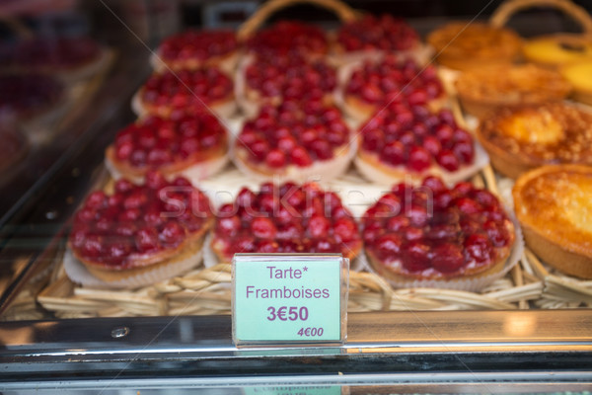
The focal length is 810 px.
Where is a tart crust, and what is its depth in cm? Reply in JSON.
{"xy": [147, 260], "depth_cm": 53.5}
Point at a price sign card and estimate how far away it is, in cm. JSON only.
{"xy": [289, 298], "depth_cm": 43.4}
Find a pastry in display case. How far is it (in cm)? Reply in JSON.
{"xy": [170, 147], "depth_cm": 67.1}
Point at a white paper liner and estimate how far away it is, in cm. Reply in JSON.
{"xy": [462, 281], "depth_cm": 53.0}
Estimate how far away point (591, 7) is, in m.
0.830
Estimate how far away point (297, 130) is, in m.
0.686
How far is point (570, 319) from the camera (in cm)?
46.2
